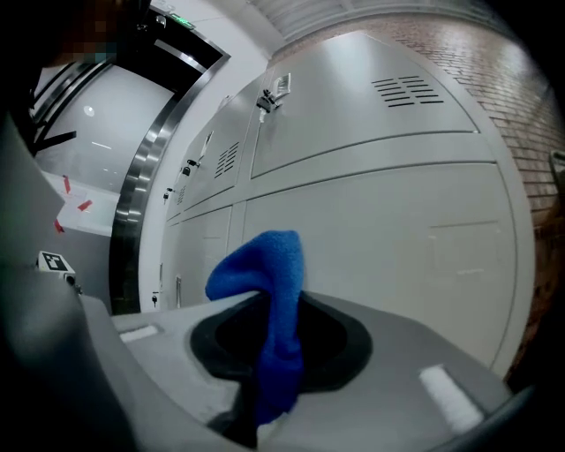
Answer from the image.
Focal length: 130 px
How far from the camera would you say the grey door at pixel x=379, y=230 is? Answer in a sentence.
The grey door at pixel x=379, y=230 appears at a camera distance of 84 millimetres.
What is the direct line distance between the blue cloth at pixel x=285, y=300 and the grey door at pixel x=379, y=230? Answer in a sentence.
The real-world distance between the blue cloth at pixel x=285, y=300 and the grey door at pixel x=379, y=230 is approximately 88 millimetres.
How far back from the lens is the blue cloth at pixel x=285, y=300? Answer in a sentence.
The camera sees the blue cloth at pixel x=285, y=300 at a depth of 97 millimetres.
point x=181, y=167 further from lens than point x=339, y=111
yes
Find the real distance, not the image one, between point x=181, y=167 and point x=380, y=222. Tell me briefly.
The distance of point x=181, y=167 from point x=380, y=222 is about 792 millimetres.
So how far away from us is point x=380, y=222 in this picture? Answer in a sentence.
From the viewpoint of this photo, point x=380, y=222 is 84 millimetres away.
